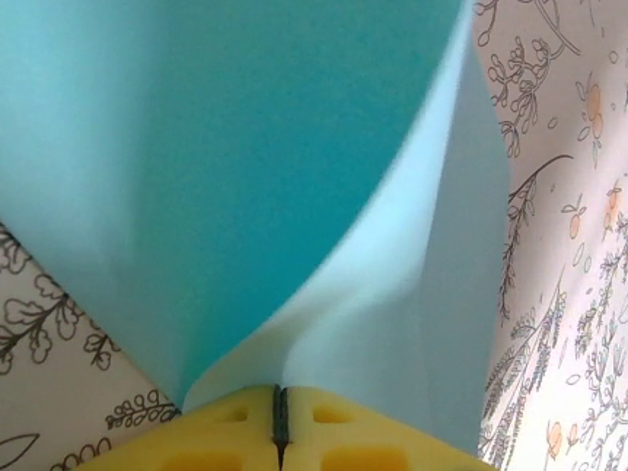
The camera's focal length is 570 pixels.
Measured sideways from the fingers, the position of the turquoise paper plane at 233,118 is 0.6cm left.
In the gripper's forward direction, the gap from the tips to the turquoise paper plane at 233,118 measures 0.5cm.
Pointing the TCP at the turquoise paper plane at 233,118 means moving it in the image up.
